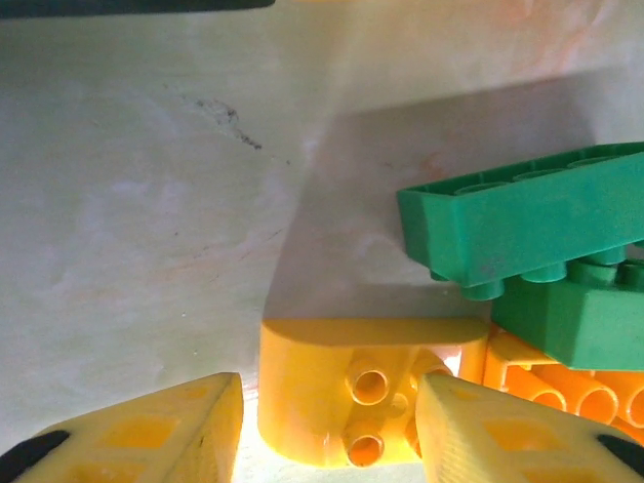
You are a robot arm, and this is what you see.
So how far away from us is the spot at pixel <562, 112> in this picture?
0.114m, roughly.
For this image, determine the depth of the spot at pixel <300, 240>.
0.106m.
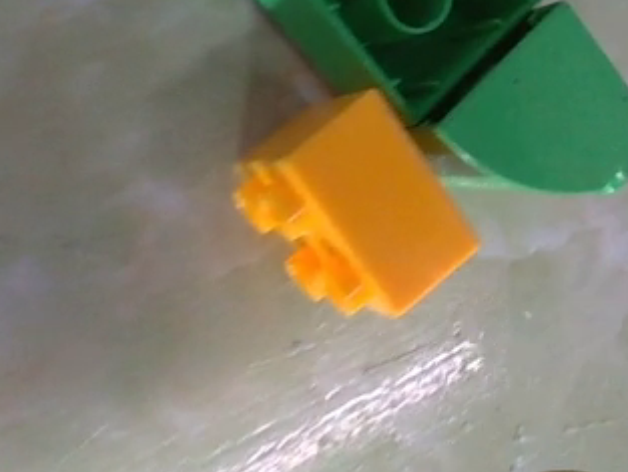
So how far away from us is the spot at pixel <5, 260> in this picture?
0.135m, roughly.
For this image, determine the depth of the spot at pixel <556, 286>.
0.173m.
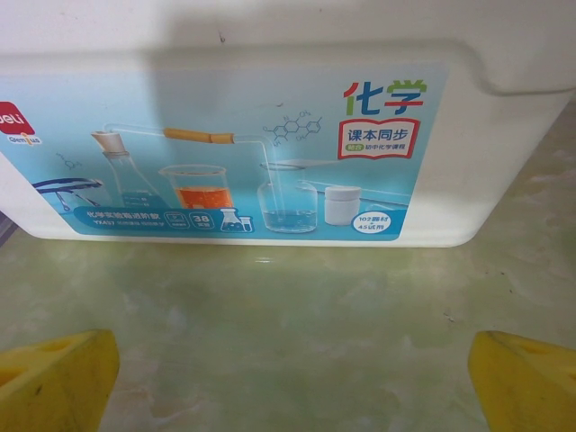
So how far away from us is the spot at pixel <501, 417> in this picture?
0.081m, roughly.
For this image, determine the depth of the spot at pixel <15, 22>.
0.107m.
